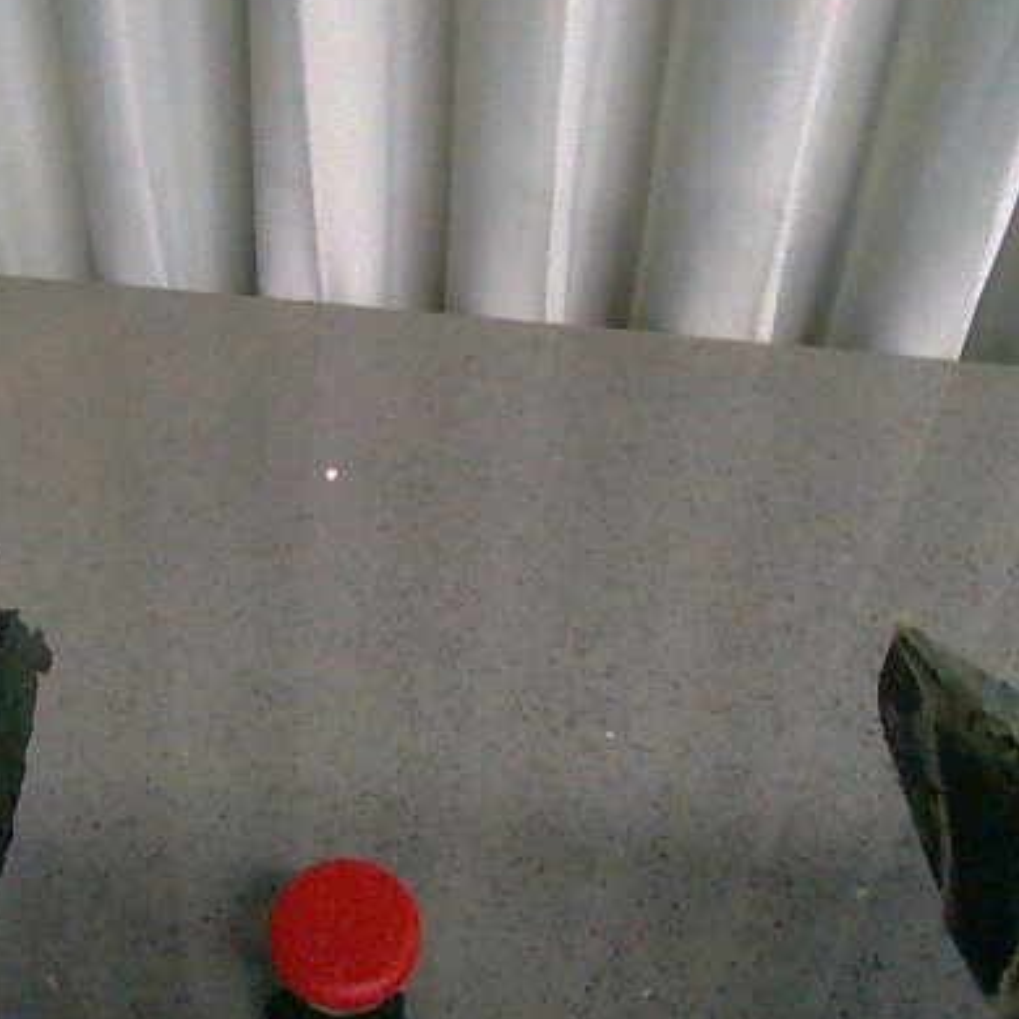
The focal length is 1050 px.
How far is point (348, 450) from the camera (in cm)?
57.2
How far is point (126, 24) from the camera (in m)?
0.622
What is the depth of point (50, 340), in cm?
68.5
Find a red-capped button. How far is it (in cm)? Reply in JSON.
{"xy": [348, 936], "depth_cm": 25.1}
